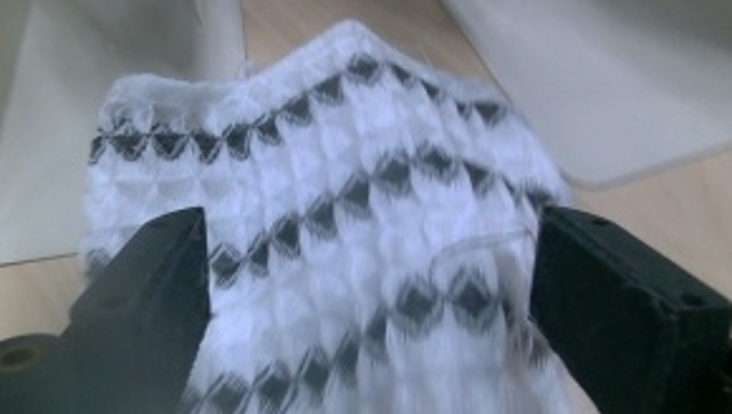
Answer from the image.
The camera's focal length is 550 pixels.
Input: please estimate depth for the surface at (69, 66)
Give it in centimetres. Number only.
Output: 19.5
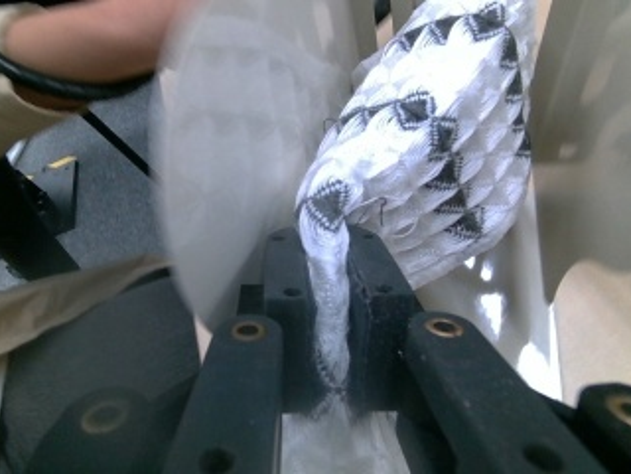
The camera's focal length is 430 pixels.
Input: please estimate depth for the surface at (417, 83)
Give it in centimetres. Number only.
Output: 11.1
